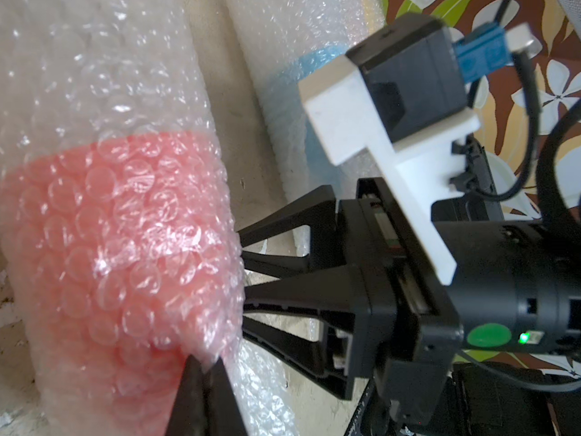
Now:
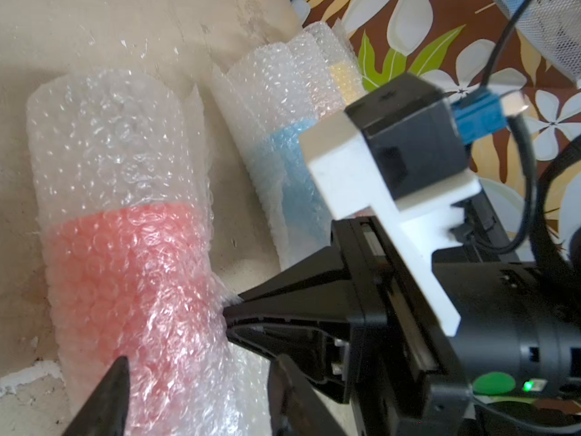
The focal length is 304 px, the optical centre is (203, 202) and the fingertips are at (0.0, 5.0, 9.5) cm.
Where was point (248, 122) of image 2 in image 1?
[273, 40]
